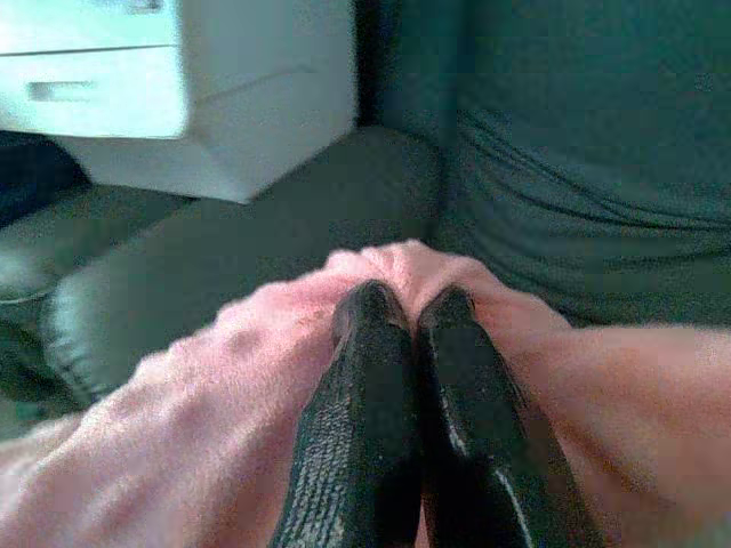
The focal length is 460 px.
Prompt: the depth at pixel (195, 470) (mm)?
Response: Looks like 84 mm.

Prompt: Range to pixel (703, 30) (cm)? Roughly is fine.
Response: 48 cm, roughly.

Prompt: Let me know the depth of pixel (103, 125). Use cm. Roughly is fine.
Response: Pixel (103, 125) sits about 49 cm away.

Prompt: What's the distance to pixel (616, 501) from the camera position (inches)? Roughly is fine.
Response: Somewhere near 3 in.

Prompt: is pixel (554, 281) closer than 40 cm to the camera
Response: No

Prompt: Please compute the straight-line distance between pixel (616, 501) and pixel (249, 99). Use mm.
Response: Somewhere around 528 mm.

